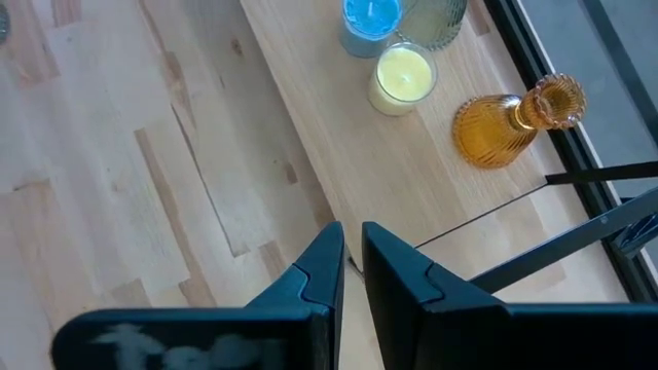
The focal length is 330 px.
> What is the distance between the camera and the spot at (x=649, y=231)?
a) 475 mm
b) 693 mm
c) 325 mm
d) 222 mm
c)
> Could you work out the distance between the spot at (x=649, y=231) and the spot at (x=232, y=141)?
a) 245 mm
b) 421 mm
b)
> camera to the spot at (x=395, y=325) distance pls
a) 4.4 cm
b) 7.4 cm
b)
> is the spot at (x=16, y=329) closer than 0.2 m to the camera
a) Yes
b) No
b)
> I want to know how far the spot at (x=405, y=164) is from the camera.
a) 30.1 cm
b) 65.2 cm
a)
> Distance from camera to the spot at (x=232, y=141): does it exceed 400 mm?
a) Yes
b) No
b)
